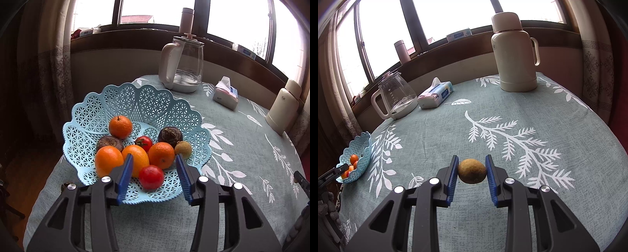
Prompt: What distance separates the red tomato at x=151, y=176 from the light blue lattice basket at x=159, y=103?
Response: 160 millimetres.

Prompt: What distance separates the tissue pack at x=226, y=96 from pixel x=248, y=120?
Response: 119 millimetres.

Prompt: What distance separates pixel x=183, y=82 from pixel x=61, y=96?
Response: 794 millimetres.

Prompt: What distance separates pixel x=60, y=122 from pixel x=102, y=192?
Response: 1133 millimetres.

Prompt: What distance separates pixel x=153, y=227 from pixel x=237, y=166?
Response: 191 millimetres.

Prompt: What's the camera depth reading for the red tomato at x=151, y=176?
Response: 123 millimetres.

Prompt: Does the light blue lattice basket at x=159, y=103 sit beyond the 490 millimetres mark from the camera? (Y/N)
Response: N.

Prompt: Find out if the tissue pack at x=226, y=96 is farther than 200 millimetres from the camera
(Y/N)
Response: Y.

